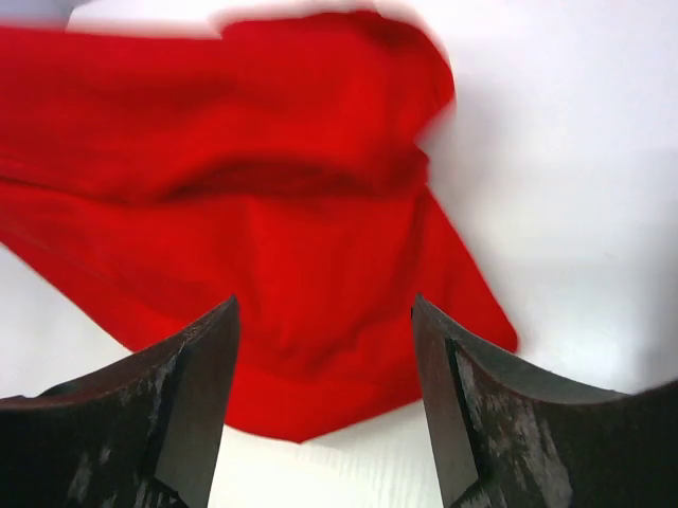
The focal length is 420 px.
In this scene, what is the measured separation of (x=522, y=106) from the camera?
0.285 meters

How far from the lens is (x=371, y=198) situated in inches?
11.25

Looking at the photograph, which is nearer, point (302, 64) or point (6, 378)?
point (302, 64)

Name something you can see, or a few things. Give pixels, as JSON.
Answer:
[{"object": "red shirt", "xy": [265, 179]}]

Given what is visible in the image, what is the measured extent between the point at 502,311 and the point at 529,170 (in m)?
0.095

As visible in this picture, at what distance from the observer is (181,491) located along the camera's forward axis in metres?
0.095

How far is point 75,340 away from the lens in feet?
1.381

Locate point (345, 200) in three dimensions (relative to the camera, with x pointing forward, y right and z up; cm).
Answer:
(29.0, 0.3, 3.9)

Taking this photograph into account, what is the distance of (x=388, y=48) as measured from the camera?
0.257 metres

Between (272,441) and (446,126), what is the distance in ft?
0.857

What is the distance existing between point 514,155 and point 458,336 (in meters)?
0.210

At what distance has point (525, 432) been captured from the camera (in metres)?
0.059

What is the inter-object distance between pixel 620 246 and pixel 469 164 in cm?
10.6

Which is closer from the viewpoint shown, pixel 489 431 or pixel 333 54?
pixel 489 431

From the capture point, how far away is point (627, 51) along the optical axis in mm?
264

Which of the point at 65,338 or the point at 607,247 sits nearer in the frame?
the point at 607,247

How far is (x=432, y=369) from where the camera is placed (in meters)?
0.119

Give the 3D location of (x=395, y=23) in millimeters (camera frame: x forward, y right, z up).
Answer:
(252, 33, 142)
